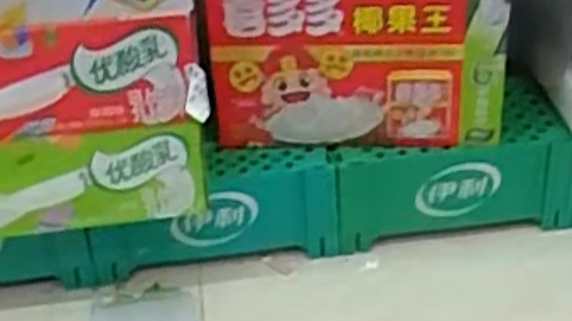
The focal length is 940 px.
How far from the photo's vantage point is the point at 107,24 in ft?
2.75

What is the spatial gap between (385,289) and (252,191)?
0.589ft

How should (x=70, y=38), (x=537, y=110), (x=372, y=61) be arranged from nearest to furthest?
(x=70, y=38), (x=372, y=61), (x=537, y=110)

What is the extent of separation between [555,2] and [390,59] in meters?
0.21

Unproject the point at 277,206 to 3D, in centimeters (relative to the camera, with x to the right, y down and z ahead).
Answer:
(-0.9, 5.1, 102.8)

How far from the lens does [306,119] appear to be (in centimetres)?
102.4

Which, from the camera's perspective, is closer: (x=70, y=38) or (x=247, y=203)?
(x=70, y=38)

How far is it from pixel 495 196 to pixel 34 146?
0.51m

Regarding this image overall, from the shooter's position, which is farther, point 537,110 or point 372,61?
point 537,110

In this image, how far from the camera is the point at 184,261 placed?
3.485 feet

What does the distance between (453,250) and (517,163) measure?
0.12 m

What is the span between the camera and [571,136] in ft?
3.43

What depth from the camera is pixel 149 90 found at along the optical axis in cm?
87.9

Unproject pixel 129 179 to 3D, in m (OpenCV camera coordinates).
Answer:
(-0.153, 0.019, 0.922)

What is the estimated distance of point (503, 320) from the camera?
978 mm

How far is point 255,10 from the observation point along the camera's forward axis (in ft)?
3.09

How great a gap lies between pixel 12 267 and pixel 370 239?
1.308 feet

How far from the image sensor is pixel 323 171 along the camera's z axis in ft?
3.35

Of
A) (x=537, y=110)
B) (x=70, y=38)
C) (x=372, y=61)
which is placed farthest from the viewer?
(x=537, y=110)

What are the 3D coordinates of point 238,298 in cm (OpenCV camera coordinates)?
(-5.2, 15.1, 103.7)

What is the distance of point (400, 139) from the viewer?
3.396 ft

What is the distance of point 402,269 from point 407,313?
5.9 centimetres
